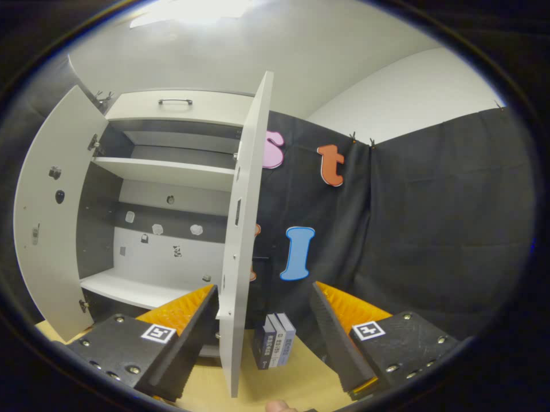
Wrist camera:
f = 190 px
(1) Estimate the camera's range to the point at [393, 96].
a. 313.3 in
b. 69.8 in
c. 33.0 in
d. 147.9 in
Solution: c
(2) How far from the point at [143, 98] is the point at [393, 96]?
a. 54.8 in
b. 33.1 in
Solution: a
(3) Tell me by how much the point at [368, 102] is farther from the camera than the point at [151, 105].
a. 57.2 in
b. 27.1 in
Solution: b
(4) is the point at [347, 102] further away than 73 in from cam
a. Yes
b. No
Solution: b
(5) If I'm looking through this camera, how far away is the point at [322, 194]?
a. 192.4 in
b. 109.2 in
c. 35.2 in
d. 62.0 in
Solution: c
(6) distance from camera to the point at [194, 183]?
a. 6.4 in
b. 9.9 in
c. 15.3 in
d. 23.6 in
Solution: d
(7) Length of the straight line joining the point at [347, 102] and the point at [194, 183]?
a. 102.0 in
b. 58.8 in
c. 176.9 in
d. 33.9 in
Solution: b
